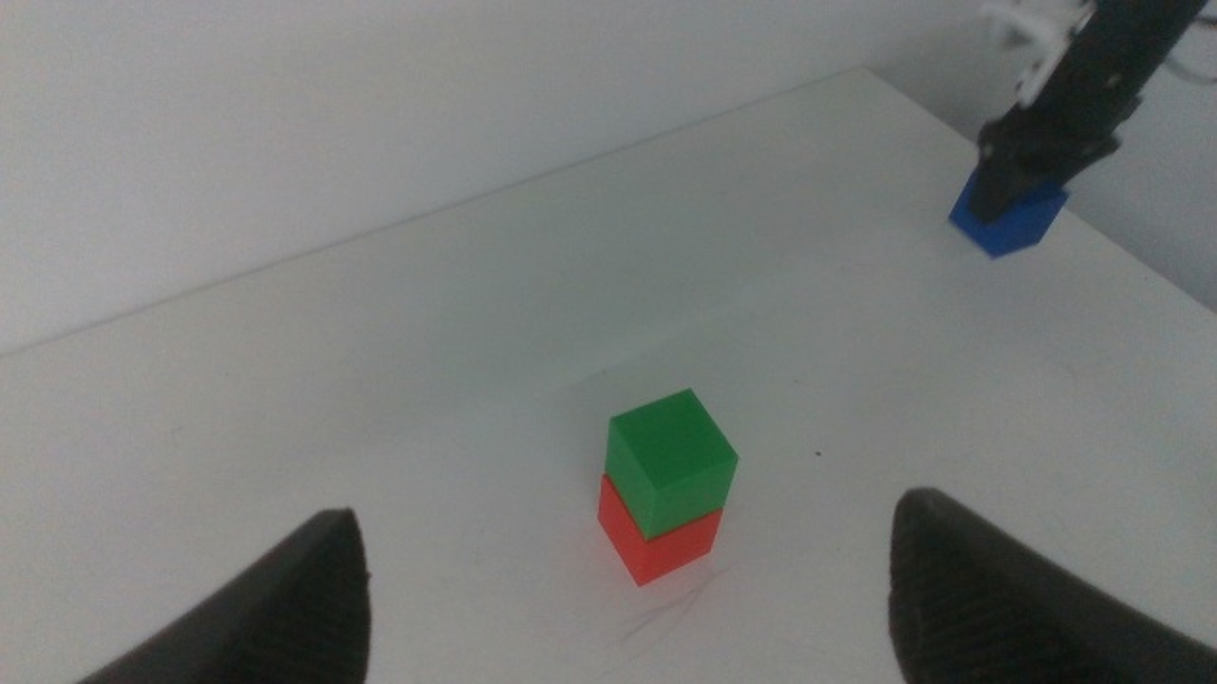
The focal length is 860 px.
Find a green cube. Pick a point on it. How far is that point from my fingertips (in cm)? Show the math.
Where the fingertips would meet: pixel (636, 566), depth: about 11.9 cm
Green cube: pixel (670, 466), depth: about 43.6 cm
Forward = object depth - fingertip depth = 43.6 - 11.9 = 31.7 cm
Right of the fingertips: about 2.8 cm
Down from the fingertips: about 3.2 cm
Total distance = sqrt(forward^2 + right^2 + down^2) = sqrt(31.7^2 + 2.8^2 + 3.2^2) = 32.0 cm
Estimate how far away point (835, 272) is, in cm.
70.7
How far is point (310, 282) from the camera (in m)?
0.674
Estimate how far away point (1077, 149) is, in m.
0.563
